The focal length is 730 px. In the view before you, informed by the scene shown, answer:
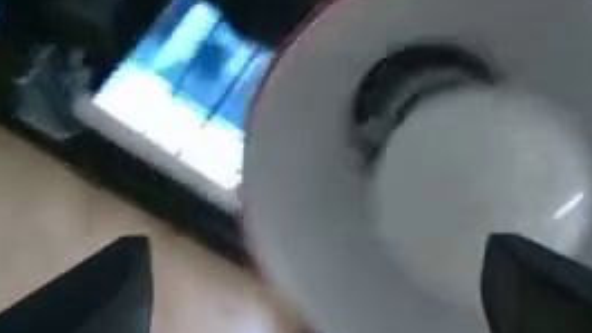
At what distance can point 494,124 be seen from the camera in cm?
20.7

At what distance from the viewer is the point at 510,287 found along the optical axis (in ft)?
0.322

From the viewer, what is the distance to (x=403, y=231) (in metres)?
0.212

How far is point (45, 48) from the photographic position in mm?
626

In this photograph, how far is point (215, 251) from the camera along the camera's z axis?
0.711 meters

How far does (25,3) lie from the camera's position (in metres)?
0.594

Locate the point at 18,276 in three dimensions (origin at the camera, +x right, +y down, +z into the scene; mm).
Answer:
(-190, 75, 484)

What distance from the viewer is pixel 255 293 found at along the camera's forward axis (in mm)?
694

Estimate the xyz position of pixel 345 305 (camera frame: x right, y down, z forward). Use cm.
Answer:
(1.5, 4.2, 22.2)

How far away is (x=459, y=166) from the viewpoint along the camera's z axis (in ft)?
0.674

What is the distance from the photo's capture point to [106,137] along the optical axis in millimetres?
719

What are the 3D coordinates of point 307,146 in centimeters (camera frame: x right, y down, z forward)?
(0.3, -0.6, 20.7)
